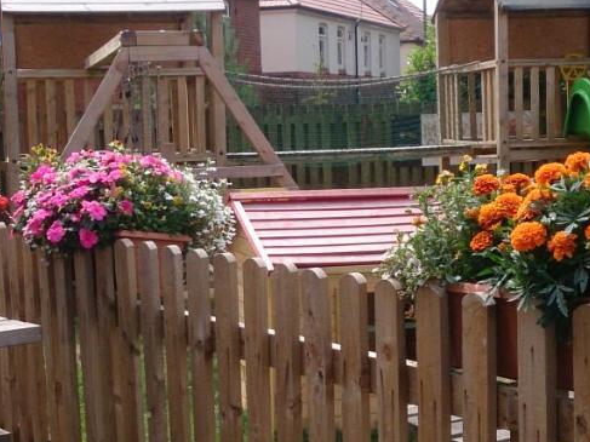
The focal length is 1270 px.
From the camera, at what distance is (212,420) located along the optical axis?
3983 mm

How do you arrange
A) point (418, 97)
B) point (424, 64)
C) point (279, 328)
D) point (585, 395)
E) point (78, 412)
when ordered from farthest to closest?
point (424, 64), point (418, 97), point (78, 412), point (279, 328), point (585, 395)

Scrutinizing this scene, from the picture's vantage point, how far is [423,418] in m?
3.07

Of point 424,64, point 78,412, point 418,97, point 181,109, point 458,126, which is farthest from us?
point 424,64

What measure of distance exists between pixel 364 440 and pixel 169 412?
1.13 m

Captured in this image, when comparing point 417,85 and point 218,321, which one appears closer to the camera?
point 218,321

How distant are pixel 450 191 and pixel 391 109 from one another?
20202 millimetres

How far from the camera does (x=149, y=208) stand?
5.69 metres

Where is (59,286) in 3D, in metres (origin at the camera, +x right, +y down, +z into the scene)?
(-0.89, 0.25, 4.85)

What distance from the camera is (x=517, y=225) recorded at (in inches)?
112

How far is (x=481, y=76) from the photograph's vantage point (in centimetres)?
1479

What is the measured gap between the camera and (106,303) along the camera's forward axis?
15.0 ft

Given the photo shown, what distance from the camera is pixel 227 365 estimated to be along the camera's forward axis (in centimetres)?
385

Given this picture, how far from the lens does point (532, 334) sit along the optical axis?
2.70 meters

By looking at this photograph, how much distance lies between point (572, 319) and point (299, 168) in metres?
18.0

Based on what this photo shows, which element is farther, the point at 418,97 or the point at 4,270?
the point at 418,97

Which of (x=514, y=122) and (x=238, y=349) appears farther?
(x=514, y=122)

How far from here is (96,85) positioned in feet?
49.0

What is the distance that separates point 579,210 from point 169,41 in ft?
28.5

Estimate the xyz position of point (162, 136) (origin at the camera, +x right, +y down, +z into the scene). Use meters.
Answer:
(-1.21, -0.78, 11.73)

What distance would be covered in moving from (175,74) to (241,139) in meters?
9.38

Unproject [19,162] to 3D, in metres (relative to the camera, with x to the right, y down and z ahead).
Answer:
(-2.45, -0.52, 11.39)

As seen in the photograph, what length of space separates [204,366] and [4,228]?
1658 millimetres
